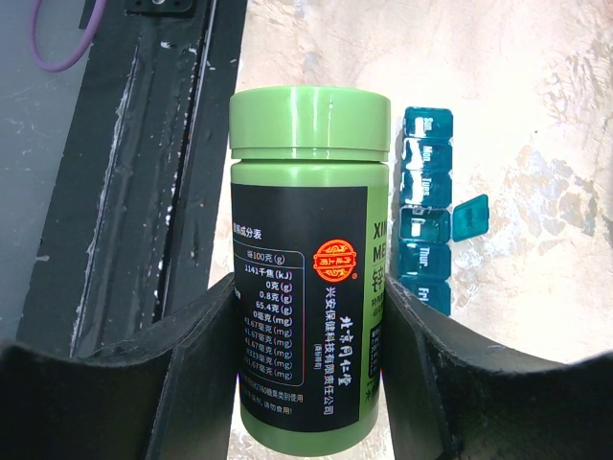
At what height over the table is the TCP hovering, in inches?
6.1

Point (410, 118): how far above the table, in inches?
0.9

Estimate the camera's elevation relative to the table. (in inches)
11.9

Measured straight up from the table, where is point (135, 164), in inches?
0.0

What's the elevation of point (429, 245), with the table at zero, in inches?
0.8

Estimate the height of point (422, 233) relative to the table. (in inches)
0.7

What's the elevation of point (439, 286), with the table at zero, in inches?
0.9

